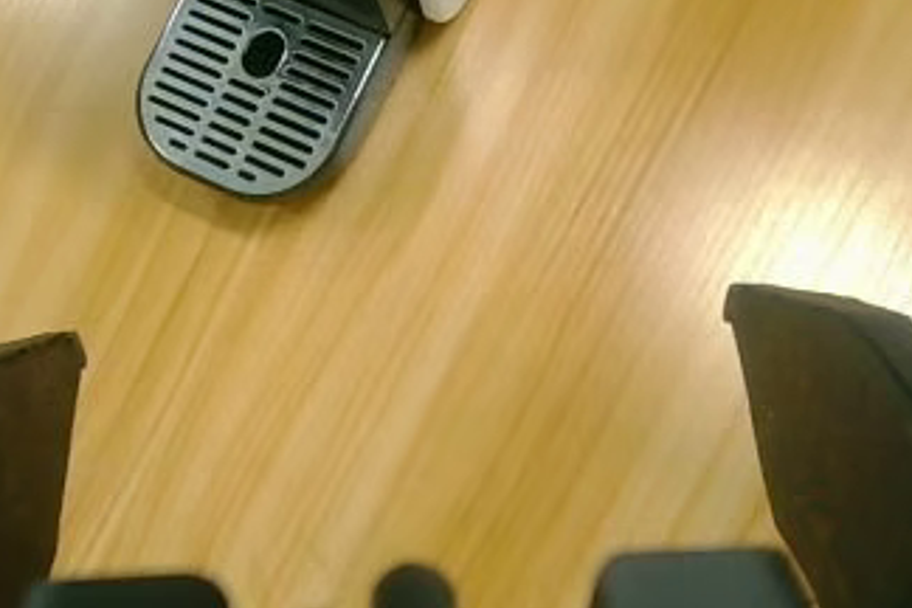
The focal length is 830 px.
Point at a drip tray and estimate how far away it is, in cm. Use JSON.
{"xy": [263, 85], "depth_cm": 30.9}
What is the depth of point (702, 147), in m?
0.304
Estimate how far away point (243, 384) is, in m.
0.325
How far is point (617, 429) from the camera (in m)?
0.298
